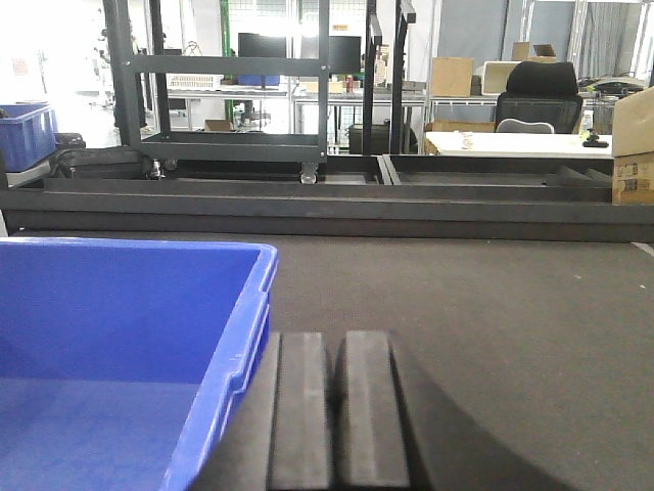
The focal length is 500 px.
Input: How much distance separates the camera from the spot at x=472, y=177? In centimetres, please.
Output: I'd say 200.5 cm.
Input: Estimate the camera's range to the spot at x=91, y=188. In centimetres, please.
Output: The camera is 131.2 cm from the spot at x=91, y=188.
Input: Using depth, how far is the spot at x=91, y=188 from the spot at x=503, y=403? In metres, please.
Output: Roughly 1.133 m.
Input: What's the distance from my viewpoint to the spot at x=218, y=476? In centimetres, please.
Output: The camera is 7.1 cm from the spot at x=218, y=476.
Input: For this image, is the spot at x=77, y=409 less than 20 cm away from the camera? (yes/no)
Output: no
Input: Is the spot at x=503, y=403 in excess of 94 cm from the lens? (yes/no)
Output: no
